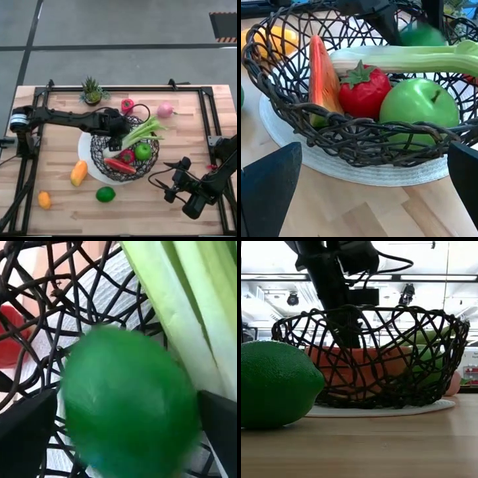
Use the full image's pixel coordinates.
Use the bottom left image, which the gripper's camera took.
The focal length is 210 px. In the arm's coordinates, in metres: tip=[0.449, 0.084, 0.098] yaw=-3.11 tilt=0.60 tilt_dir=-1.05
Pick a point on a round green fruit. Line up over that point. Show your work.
Round green fruit: pixel (126, 379)
Where the gripper would land: (128, 398)
Error right in the picture: about 0.004 m
Error up in the picture: about 0.008 m
Picture right, in the arm's axes = (cos(yaw), sin(yaw)) = (cos(-3.11), sin(-3.11)) = (-1.000, -0.032)
Picture up, in the arm's axes = (-sin(yaw), cos(yaw)) = (0.032, -1.000)
Move = error right * picture right + error up * picture up = 0.004 * (-1.000, -0.032) + 0.008 * (0.032, -1.000) = (-0.004, -0.008) m
Goal = tip + move = (0.449, 0.084) + (-0.004, -0.008) = (0.445, 0.076) m
Length of the move = sqrt((-0.004)^2 + (-0.008)^2) = 0.009 m
Lined up before the move (within 0.02 m)? 0.009 < 0.02, so yes
